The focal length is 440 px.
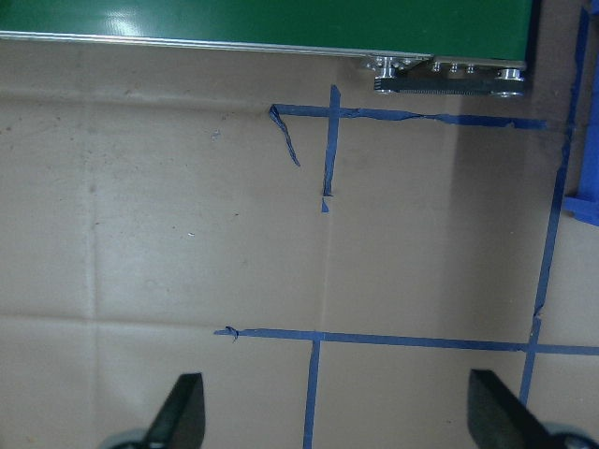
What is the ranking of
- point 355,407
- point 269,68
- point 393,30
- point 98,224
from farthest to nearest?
point 355,407 → point 98,224 → point 269,68 → point 393,30

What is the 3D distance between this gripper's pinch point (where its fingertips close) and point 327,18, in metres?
0.301

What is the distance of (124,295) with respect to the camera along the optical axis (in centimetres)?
47.4

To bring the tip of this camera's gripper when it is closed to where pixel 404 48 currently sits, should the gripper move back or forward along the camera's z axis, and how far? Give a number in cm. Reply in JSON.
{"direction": "forward", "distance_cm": 19.9}

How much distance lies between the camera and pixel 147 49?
430mm

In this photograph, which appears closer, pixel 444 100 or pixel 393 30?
pixel 393 30

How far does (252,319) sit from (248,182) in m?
0.150

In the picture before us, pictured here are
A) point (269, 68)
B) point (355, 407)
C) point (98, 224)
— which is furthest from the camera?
point (355, 407)

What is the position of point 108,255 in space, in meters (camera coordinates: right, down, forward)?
(-0.207, 0.034, 0.466)

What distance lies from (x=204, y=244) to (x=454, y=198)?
0.267 metres

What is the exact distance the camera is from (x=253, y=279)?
470mm

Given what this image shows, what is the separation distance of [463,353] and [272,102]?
13.44 inches

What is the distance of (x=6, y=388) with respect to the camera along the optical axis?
19.46 inches

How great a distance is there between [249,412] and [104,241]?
0.250m

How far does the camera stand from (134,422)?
19.72 inches

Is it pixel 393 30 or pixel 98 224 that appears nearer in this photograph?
pixel 393 30

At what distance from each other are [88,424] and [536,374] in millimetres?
515

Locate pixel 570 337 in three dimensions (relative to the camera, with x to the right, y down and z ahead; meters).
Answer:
(0.298, 0.125, 0.480)

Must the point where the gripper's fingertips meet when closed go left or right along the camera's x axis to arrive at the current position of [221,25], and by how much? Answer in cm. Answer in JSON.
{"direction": "left", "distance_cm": 7.8}

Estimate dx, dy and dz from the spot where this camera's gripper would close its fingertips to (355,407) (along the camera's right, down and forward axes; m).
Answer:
(0.049, 0.151, 0.336)

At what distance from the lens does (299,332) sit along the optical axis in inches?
18.92

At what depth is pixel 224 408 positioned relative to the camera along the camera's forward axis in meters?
0.497

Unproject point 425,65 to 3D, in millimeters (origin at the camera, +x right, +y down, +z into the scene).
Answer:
(107, -138, 377)

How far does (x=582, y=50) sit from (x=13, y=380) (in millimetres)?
703

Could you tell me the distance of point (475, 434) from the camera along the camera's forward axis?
139 millimetres

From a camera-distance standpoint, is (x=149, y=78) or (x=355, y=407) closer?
(x=149, y=78)

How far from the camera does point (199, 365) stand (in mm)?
488
